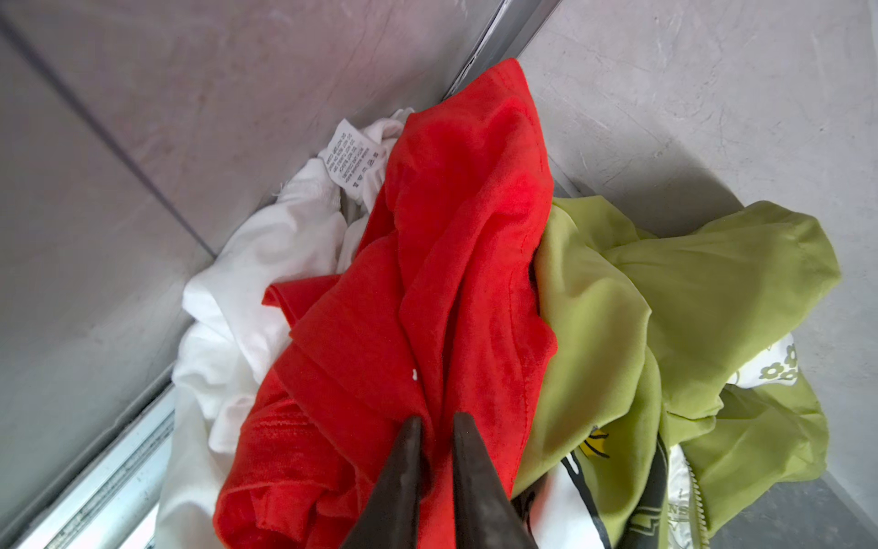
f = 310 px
If the camera panned right, would the olive-green garment at <660, 311>'s distance from the centre of the view grow? Format: JSON Answer: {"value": "no"}
Pulling the olive-green garment at <660, 311> toward the side edge of the photo it's closest to: right or left? Format: JSON Answer: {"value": "right"}
